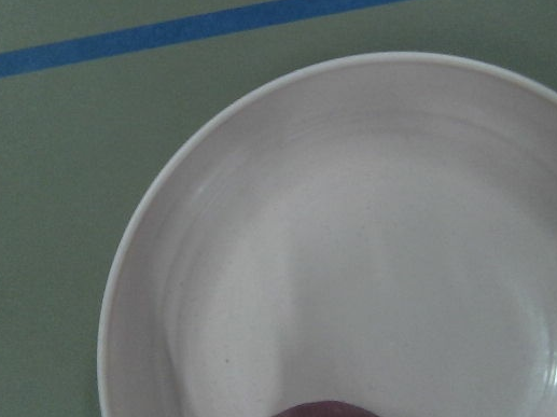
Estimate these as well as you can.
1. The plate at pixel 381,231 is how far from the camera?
about 18.5cm
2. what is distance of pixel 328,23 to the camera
about 20.0cm
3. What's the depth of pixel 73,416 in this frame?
about 19.2cm
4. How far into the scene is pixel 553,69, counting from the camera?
about 19.2cm
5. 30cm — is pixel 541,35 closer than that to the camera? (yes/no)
yes
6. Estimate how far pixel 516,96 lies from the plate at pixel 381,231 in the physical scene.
about 6.5cm
